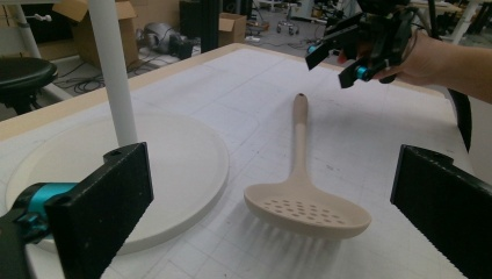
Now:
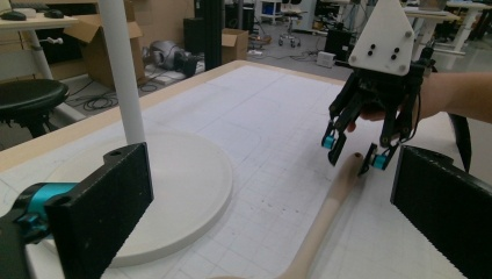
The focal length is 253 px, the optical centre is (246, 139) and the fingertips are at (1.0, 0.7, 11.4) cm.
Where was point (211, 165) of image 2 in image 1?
[206, 149]
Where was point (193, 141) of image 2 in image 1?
[186, 123]
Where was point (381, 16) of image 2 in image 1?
out of view
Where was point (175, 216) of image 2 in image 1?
[166, 203]
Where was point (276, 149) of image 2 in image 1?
[275, 134]
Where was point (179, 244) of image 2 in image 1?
[169, 233]
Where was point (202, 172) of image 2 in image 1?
[196, 156]
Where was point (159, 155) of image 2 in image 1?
[149, 136]
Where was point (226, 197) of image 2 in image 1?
[222, 184]
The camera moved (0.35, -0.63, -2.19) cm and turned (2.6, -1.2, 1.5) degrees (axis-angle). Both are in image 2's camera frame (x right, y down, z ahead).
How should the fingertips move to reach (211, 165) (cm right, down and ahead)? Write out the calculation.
In image 1: (206, 149)
Lens distortion: small
With the camera's turn undone = (206, 149) rotated by (-2.6, 1.2, -1.5) degrees = (212, 161)
Parallax in y = 161 - 165 = -4 px, too small to triangulate
Estimated depth ≈ 31.8 cm
Right of the camera = (x - centre x) * depth / focal length = (211 - 246) * 31.8 / 253 = -4.4 cm
Down from the camera = (y - centre y) * depth / focal length = (165 - 139) * 31.8 / 253 = 3.3 cm
From the fingertips = (right, down, depth) - fingertips = (-4.4, 3.3, 31.8) - (1.0, 0.7, 11.4) = (-5.4, 2.6, 20.4) cm
Between the fingers? no
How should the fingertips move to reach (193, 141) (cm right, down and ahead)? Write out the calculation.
In image 1: (186, 123)
Lens distortion: small
With the camera's turn undone = (186, 123) rotated by (-2.6, 1.2, -1.5) degrees = (191, 136)
Parallax in y = 136 - 141 = -5 px, too small to triangulate
Estimated depth ≈ 36.3 cm
Right of the camera = (x - centre x) * depth / focal length = (193 - 246) * 36.3 / 253 = -7.6 cm
Down from the camera = (y - centre y) * depth / focal length = (141 - 139) * 36.3 / 253 = 0.3 cm
From the fingertips = (right, down, depth) - fingertips = (-7.6, 0.3, 36.3) - (1.0, 0.7, 11.4) = (-8.6, -0.4, 24.9) cm
Between the fingers? no
